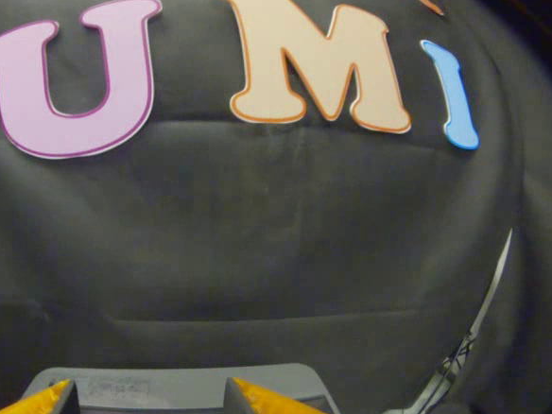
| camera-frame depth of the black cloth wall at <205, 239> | 0.450 m |
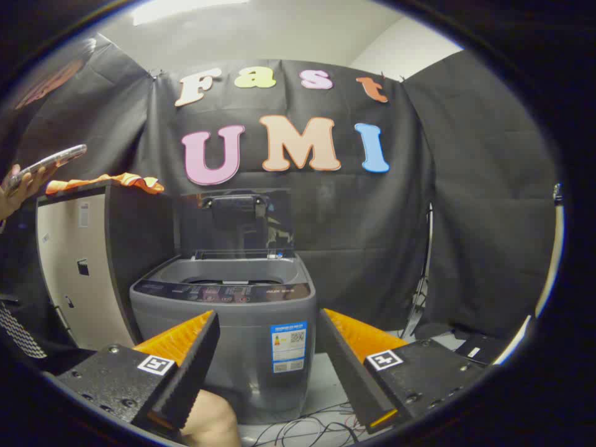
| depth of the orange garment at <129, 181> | 0.313 m |
